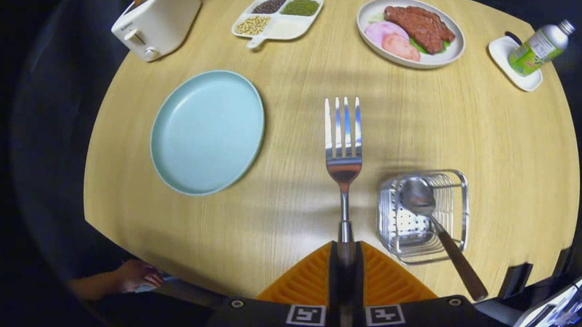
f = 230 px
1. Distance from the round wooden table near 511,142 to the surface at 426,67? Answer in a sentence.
The distance from the surface at 426,67 to the round wooden table near 511,142 is 0.203 meters.
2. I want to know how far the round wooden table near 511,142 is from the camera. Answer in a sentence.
The round wooden table near 511,142 has a depth from the camera of 0.240 meters.
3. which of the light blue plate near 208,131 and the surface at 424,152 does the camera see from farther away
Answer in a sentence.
Comparing the surface at 424,152 and the light blue plate near 208,131, the more distant object is the light blue plate near 208,131.
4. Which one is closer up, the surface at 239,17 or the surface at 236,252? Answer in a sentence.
The nearer to the camera, of the surface at 239,17 and the surface at 236,252, is the surface at 236,252.
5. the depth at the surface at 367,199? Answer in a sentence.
Seen from the camera, the surface at 367,199 lies at a depth of 0.289 meters.
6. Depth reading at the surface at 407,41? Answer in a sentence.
From where the picture was taken, the surface at 407,41 is about 0.297 meters away.
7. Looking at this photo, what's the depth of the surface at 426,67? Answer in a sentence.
The camera is separated from the surface at 426,67 by 0.280 meters.
